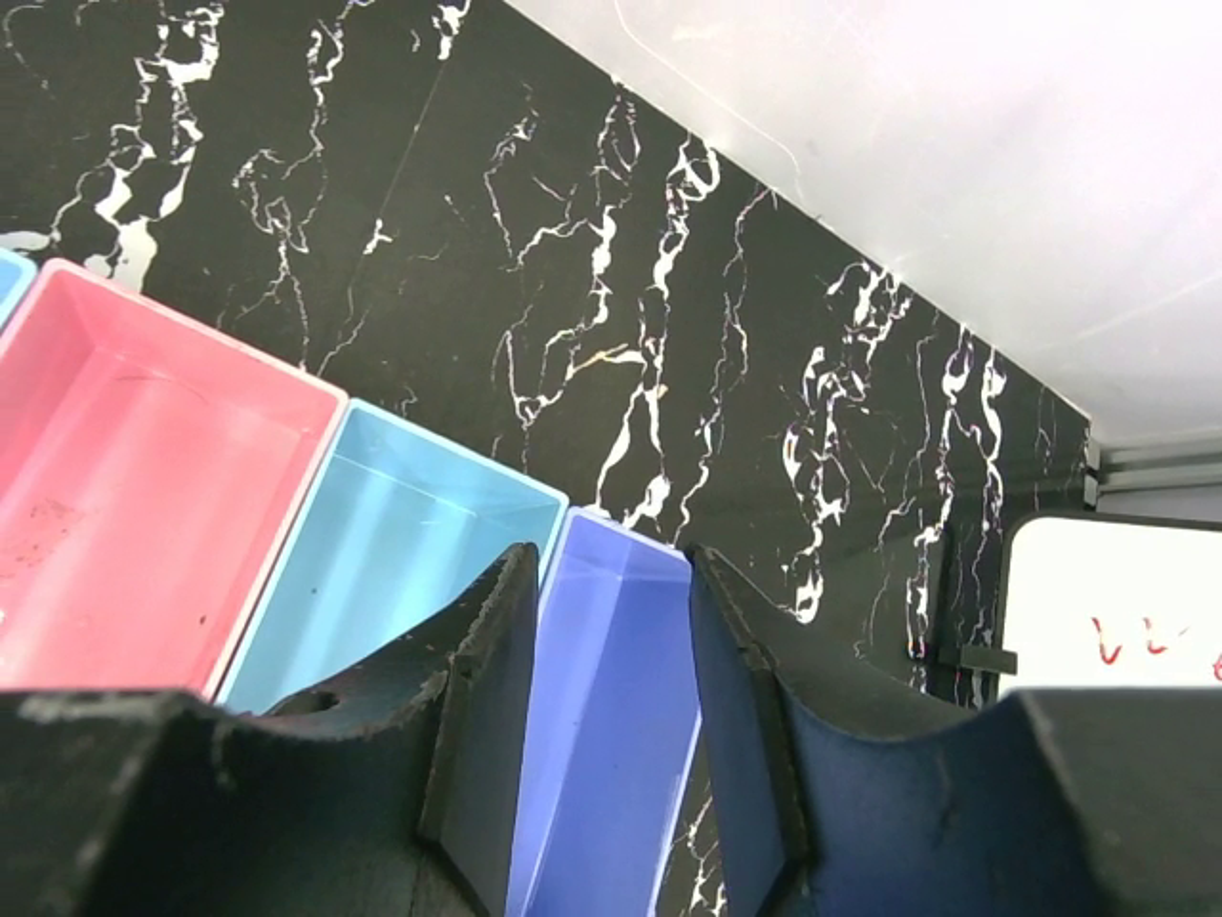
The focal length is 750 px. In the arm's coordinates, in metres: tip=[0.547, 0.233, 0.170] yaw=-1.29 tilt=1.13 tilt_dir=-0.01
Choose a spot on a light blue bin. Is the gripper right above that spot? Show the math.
Light blue bin: at (405, 516)
Going straight down, the gripper lands at: (406, 581)
Gap right in the image ≈ -0.003 m
Gap up in the image ≈ 0.024 m
Image right, in the arm's axes = (cos(yaw), sin(yaw)) = (cos(-1.29), sin(-1.29)) = (0.277, -0.961)
Image up, in the arm's axes = (-sin(yaw), cos(yaw)) = (0.961, 0.277)
Move = gap right × image right + gap up × image up = -0.003 × (0.277, -0.961) + 0.024 × (0.961, 0.277) = (0.022, 0.010) m
New position = tip + move = (0.547, 0.233) + (0.022, 0.010) = (0.569, 0.243) m
Distance to move = √(0.022² + 0.010²) = 0.024 m
Lined up (within 0.02 m)? 0.024 ≥ 0.02, so no
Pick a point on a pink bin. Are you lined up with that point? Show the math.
Pink bin: at (163, 447)
Going straight down, the gripper lands at: (406, 581)
Gap right in the image ≈ -0.083 m
Gap up in the image ≈ 0.042 m
Image right, in the arm's axes = (cos(yaw), sin(yaw)) = (cos(-1.29), sin(-1.29)) = (0.277, -0.961)
Image up, in the arm's axes = (-sin(yaw), cos(yaw)) = (0.961, 0.277)
Move = gap right × image right + gap up × image up = -0.083 × (0.277, -0.961) + 0.042 × (0.961, 0.277) = (0.017, 0.091) m
New position = tip + move = (0.547, 0.233) + (0.017, 0.091) = (0.564, 0.324) m
Distance to move = √(0.017² + 0.091²) = 0.093 m
Lined up (within 0.02 m)? 0.093 ≥ 0.02, so no
